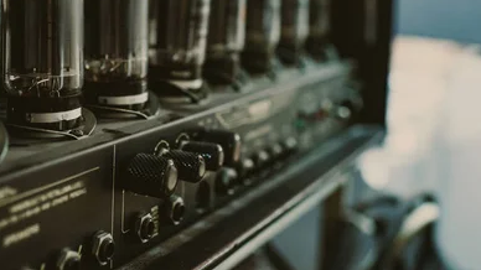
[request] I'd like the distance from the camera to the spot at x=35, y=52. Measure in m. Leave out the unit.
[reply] 0.388
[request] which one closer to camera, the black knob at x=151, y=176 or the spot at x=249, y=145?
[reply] black knob at x=151, y=176
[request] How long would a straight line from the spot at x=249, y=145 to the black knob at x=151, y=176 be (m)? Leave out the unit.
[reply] 0.126
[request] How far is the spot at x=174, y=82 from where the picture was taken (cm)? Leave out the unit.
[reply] 46.6
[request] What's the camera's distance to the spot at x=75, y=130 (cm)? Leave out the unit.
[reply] 38.0
